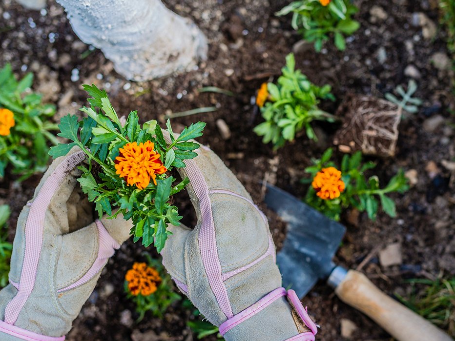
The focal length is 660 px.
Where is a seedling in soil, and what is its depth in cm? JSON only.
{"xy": [130, 165], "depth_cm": 48.8}
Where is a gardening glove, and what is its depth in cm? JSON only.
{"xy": [41, 287], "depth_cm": 55.5}
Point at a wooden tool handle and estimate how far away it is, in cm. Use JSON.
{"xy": [398, 321], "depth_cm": 68.5}
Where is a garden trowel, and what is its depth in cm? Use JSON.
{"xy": [346, 282], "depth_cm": 68.1}
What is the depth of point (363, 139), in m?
0.694
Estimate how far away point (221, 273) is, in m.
0.563
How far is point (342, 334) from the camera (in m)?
0.726
